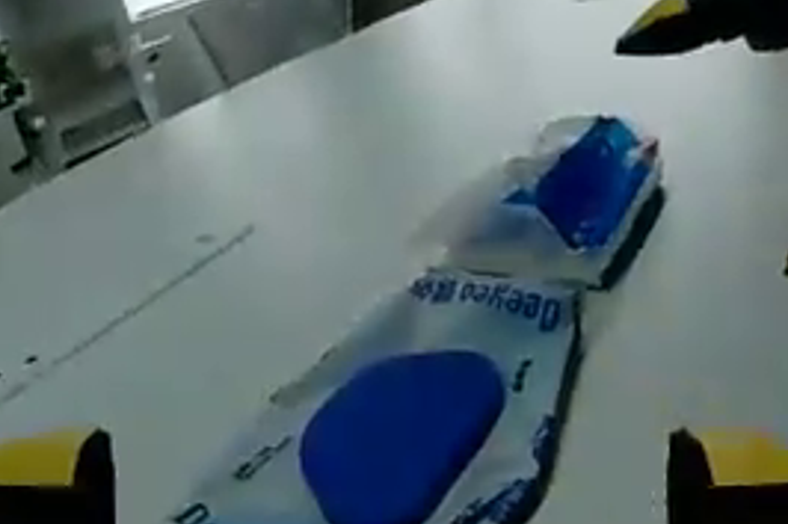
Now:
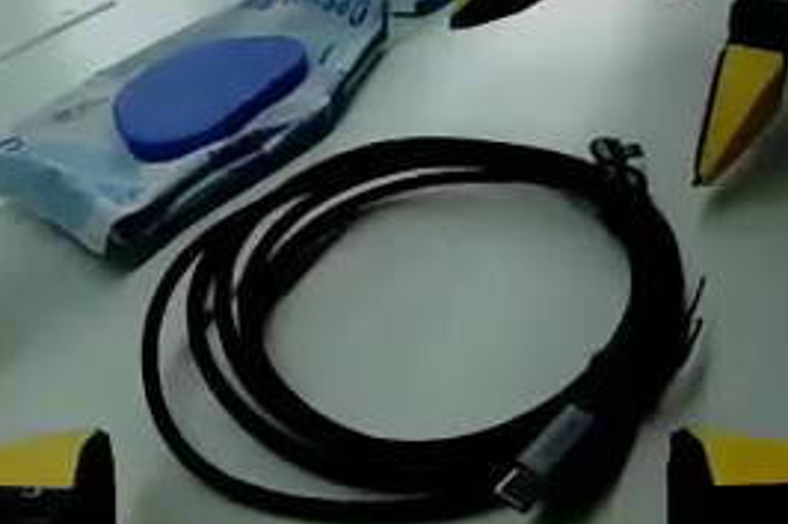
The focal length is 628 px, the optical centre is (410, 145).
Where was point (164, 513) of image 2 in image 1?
out of view
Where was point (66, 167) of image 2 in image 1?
out of view
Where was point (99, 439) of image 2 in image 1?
on the gripper
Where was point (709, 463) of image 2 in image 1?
on the gripper
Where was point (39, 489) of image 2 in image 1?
on the gripper
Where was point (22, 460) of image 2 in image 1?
on the gripper
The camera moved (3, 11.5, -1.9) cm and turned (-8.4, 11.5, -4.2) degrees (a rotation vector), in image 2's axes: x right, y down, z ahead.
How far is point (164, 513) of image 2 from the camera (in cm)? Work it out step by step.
Match in image 1: out of view, so can't triangulate
Depth by eye ≈ 11.4 cm
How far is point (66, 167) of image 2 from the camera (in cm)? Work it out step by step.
Match in image 1: out of view, so can't triangulate
Depth by eye ≈ 21.7 cm
